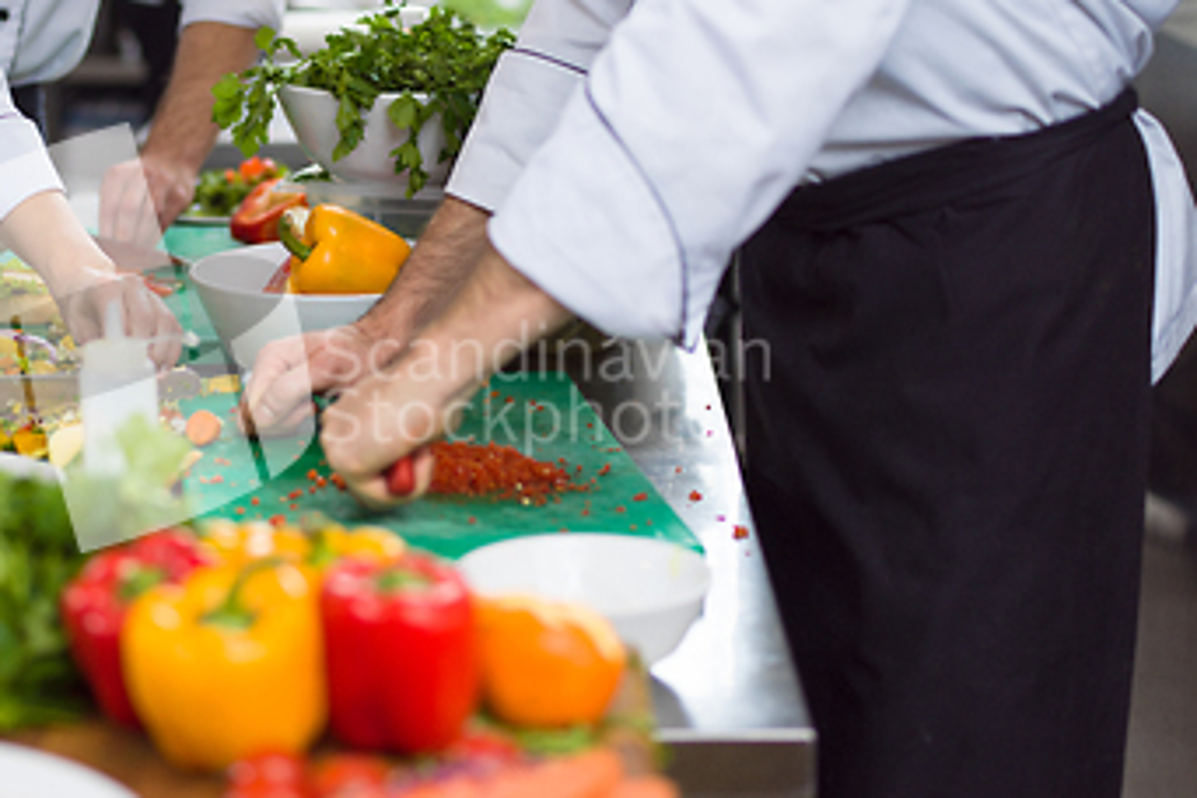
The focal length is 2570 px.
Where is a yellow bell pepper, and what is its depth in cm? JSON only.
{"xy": [229, 663], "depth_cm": 100.8}
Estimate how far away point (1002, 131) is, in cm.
135.2
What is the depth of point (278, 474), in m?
1.457
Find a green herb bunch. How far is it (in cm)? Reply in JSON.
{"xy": [372, 71], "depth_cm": 180.6}
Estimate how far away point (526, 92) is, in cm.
154.5
